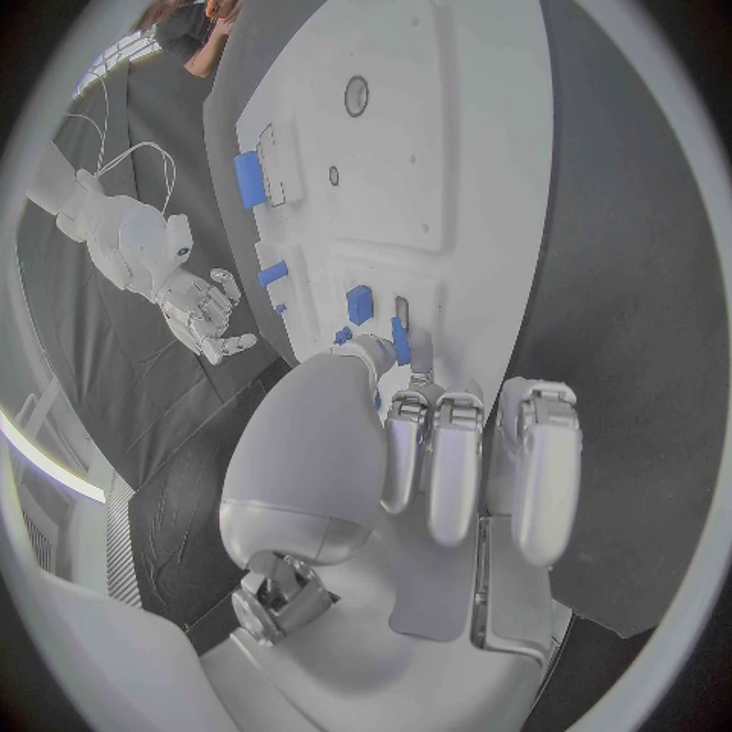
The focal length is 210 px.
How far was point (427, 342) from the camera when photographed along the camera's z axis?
0.134 m

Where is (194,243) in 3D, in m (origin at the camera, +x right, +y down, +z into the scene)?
(-0.903, -0.512, 0.765)

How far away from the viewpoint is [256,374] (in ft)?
3.949

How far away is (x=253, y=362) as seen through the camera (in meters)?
1.173

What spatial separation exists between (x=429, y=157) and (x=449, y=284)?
0.199 feet

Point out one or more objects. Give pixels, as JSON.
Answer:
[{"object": "peg", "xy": [401, 340]}]

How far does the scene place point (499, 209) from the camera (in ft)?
0.258

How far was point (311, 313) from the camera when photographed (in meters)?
0.264

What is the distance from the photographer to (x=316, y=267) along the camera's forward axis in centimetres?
21.8

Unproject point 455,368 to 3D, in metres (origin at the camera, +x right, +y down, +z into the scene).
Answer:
(0.062, 0.000, 0.144)

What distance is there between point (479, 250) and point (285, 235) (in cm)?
23.6

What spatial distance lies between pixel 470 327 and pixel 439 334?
0.97 inches

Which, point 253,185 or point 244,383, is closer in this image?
point 253,185

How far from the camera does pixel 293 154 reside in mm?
152

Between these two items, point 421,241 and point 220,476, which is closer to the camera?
point 421,241

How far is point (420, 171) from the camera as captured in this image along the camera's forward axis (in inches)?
3.56

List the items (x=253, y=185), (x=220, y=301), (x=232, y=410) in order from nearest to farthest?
(x=253, y=185)
(x=220, y=301)
(x=232, y=410)

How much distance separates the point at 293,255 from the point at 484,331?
0.694 ft
